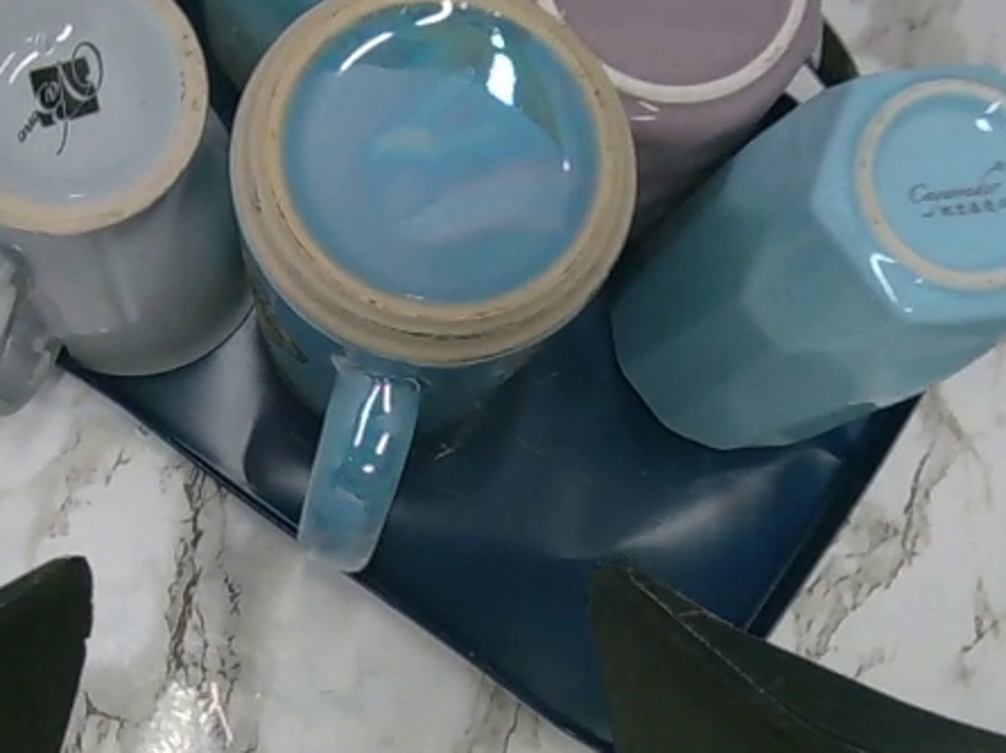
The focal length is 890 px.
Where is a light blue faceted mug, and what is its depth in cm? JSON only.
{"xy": [898, 220], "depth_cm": 18.5}
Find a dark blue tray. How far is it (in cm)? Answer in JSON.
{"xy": [566, 480], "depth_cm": 28.8}
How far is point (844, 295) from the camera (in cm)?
19.0
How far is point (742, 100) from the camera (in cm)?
21.2
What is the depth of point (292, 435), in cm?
28.3
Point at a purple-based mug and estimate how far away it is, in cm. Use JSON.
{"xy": [697, 5], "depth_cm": 21.4}
